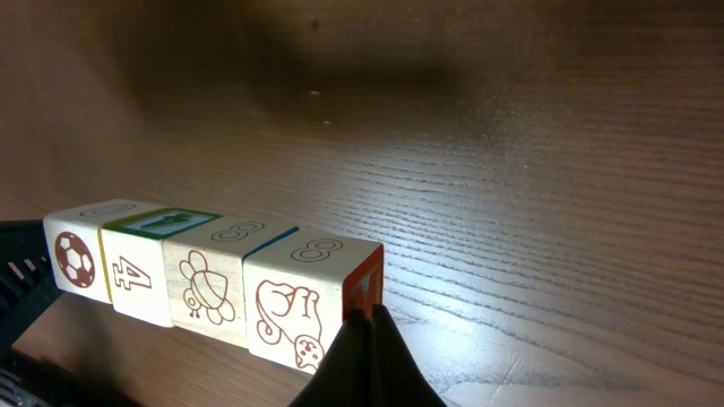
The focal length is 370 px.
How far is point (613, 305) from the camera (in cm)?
17.4
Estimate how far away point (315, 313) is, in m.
0.10
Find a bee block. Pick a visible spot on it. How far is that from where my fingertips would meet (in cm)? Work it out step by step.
Where the fingertips would meet: pixel (357, 336), depth ~ 9.5 cm
Bee block: pixel (205, 252), depth ~ 10.5 cm
Forward = object depth - fingertip depth = 10.5 - 9.5 = 1.0 cm
Right of the fingertips ~ -4.4 cm
Down from the fingertips ~ -2.0 cm
Straight-line distance = sqrt(forward**2 + right**2 + down**2) = sqrt(1.0**2 + (-4.4)**2 + (-2.0)**2) = 4.9 cm
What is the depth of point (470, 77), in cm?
17.1
